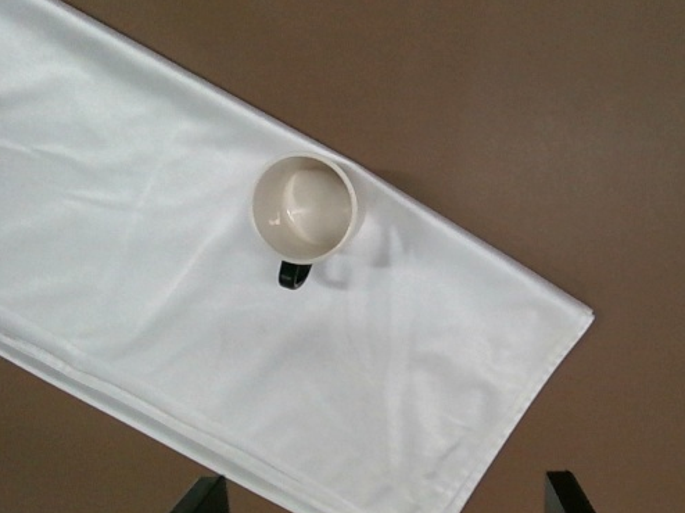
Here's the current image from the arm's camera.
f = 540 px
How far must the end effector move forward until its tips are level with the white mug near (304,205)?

About 38.6 cm, forward only.

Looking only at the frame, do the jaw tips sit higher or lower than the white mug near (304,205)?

The jaw tips are lower in the frame.

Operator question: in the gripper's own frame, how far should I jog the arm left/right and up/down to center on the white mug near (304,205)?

Shift 10.4 cm to the left and 9.5 cm up.

